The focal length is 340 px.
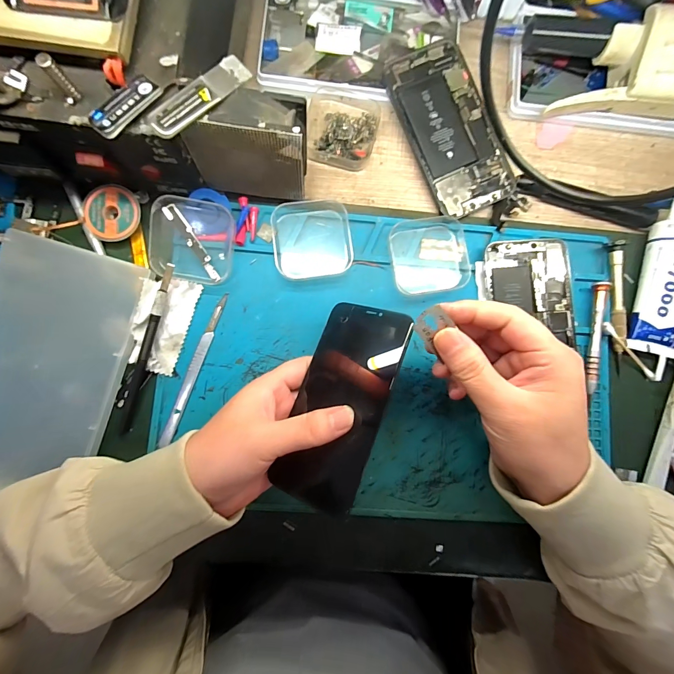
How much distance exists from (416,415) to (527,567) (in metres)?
0.139

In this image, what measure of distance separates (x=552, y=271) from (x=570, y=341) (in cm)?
6.1

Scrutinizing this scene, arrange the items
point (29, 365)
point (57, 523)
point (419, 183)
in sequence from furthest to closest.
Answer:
point (419, 183) > point (29, 365) > point (57, 523)

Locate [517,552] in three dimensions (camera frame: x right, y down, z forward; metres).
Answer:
(0.140, 0.168, 0.267)

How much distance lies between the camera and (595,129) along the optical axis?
1.067 feet

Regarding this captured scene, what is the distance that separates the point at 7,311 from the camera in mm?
255

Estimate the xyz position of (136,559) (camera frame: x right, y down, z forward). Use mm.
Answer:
(-116, 130, 200)

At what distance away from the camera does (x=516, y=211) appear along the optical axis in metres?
0.309

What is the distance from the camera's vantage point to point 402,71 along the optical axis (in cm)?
29.7

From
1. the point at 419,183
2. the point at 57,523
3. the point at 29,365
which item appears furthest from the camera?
the point at 419,183

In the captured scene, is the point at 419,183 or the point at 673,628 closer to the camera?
the point at 673,628

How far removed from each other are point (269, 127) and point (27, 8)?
14.1 cm

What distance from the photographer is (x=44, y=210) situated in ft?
0.948

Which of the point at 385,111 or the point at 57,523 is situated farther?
the point at 385,111

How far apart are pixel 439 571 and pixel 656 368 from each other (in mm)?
254

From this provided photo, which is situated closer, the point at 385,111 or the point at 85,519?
the point at 85,519

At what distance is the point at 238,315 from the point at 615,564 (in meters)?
0.300

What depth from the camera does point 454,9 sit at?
12.15 inches

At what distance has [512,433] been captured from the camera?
19.6 cm

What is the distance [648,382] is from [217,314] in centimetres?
37.7

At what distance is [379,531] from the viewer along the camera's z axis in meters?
0.278

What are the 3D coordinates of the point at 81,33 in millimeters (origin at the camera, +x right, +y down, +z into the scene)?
(-145, -172, 195)

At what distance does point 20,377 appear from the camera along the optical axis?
255 millimetres
